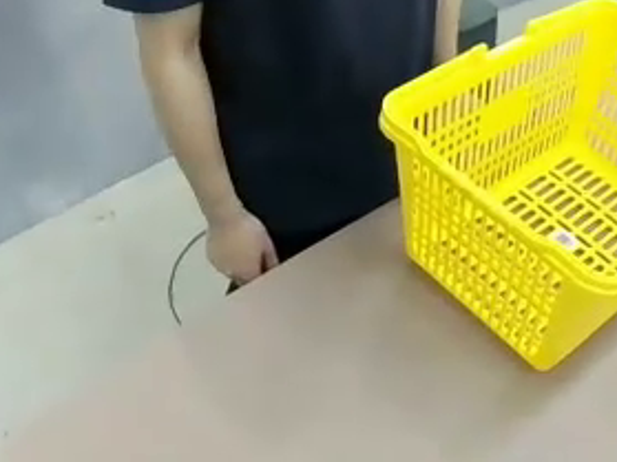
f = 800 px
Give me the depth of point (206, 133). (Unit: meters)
0.91 m

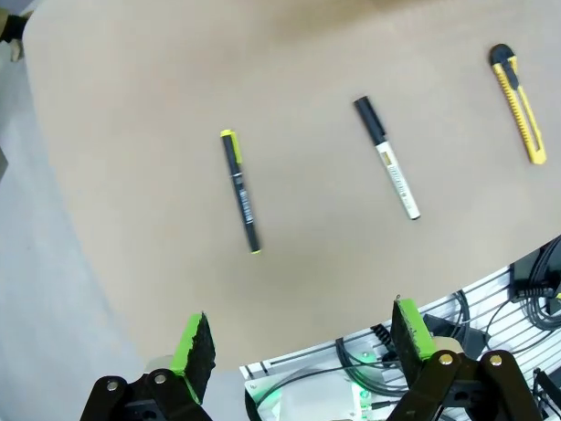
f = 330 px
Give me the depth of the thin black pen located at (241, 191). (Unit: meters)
0.34 m

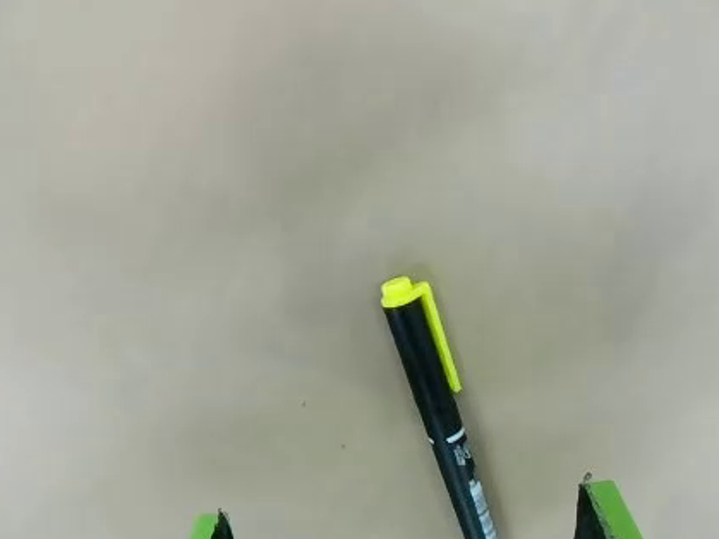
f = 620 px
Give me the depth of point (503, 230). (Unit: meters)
0.17 m

